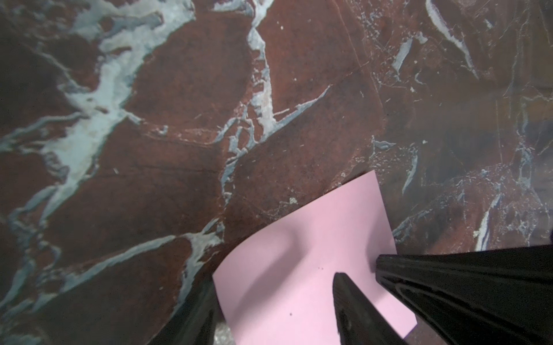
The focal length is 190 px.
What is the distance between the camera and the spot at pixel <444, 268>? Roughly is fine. Approx. 0.10 meters
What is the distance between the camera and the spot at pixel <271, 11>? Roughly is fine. Approx. 0.11 meters
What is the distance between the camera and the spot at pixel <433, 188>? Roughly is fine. Approx. 0.16 meters
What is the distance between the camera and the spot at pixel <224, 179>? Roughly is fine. Approx. 0.10 meters
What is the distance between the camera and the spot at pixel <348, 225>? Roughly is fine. Approx. 0.13 meters
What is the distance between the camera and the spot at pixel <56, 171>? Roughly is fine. Approx. 0.08 meters
